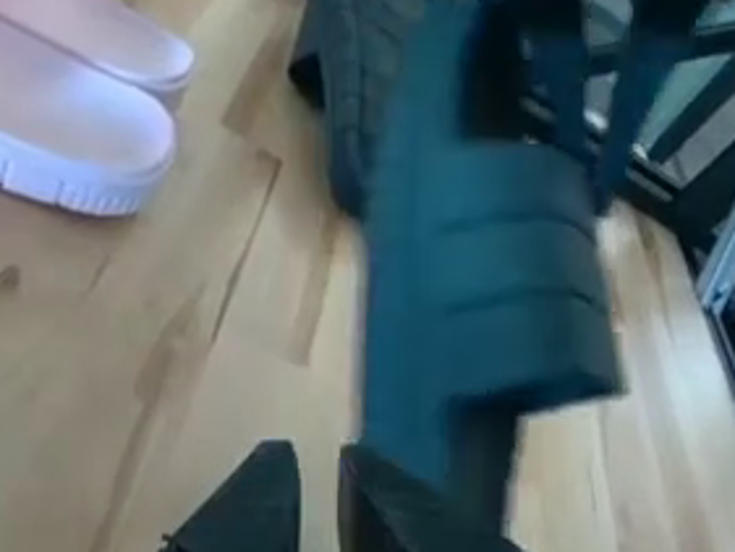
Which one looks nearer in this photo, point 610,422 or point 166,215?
point 166,215

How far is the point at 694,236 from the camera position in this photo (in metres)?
0.789

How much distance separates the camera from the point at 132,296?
0.342 meters

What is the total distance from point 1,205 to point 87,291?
0.053 meters

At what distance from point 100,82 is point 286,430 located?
0.187 meters

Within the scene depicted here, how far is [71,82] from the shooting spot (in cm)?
37.7

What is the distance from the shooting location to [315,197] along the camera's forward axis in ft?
1.593

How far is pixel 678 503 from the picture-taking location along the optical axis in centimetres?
48.1

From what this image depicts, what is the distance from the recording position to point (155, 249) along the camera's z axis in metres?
0.373

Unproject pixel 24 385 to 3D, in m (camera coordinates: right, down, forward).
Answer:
(-0.119, 0.038, 0.279)

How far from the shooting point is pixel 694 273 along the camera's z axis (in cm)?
75.2

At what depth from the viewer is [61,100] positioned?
36.4 cm

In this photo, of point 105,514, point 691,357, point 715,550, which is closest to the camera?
point 105,514

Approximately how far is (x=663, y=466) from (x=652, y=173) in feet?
1.248

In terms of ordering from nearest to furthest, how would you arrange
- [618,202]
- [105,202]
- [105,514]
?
[105,514], [105,202], [618,202]

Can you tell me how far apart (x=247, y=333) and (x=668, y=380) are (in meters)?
0.329

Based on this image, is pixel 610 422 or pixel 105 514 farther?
pixel 610 422

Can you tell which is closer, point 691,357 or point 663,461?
point 663,461

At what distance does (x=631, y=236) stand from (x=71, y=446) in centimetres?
55.8

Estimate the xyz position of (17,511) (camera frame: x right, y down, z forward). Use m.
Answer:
(-0.108, 0.072, 0.244)

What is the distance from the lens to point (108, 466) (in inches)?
10.88

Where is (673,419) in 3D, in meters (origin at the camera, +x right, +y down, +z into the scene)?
(0.185, 0.090, 0.548)

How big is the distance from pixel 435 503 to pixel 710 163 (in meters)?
0.758
